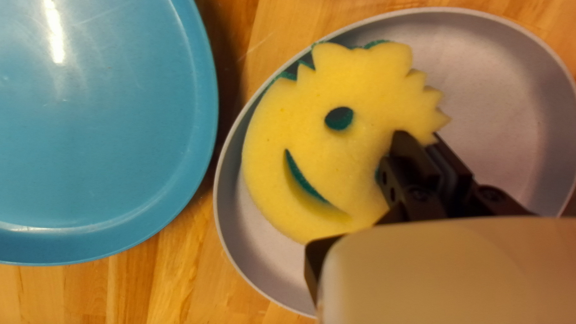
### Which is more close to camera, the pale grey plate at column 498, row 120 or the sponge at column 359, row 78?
The sponge.

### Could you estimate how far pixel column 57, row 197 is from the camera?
0.223m.

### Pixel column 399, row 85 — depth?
0.136m.

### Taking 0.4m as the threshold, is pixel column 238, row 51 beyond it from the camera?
Nope.

